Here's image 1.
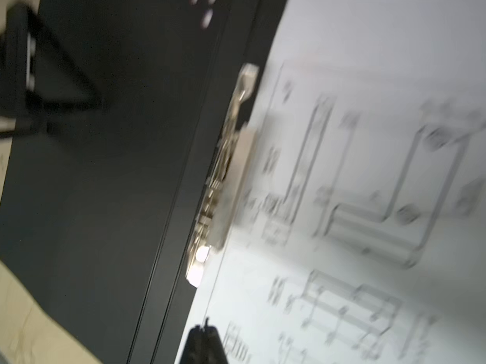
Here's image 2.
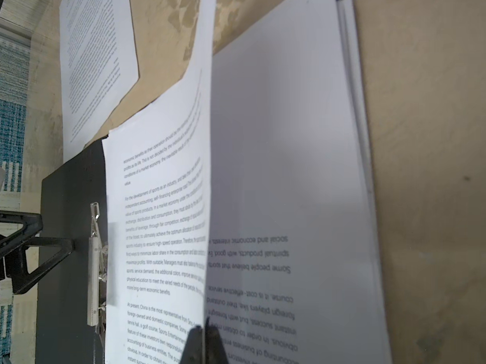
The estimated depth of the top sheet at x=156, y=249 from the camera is 0.19 m.
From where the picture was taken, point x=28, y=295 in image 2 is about 0.42 m away.
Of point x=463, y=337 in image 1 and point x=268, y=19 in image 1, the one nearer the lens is point x=463, y=337 in image 1.
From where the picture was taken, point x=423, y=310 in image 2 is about 0.10 m away.
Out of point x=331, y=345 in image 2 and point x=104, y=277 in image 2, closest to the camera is point x=331, y=345 in image 2.
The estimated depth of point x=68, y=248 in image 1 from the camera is 0.22 m.
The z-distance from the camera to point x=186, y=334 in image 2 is 0.16 m.
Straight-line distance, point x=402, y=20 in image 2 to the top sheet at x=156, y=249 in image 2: 0.18 m.
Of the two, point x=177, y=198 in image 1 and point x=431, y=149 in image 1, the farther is point x=177, y=198 in image 1.
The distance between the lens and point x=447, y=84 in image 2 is 0.10 m.
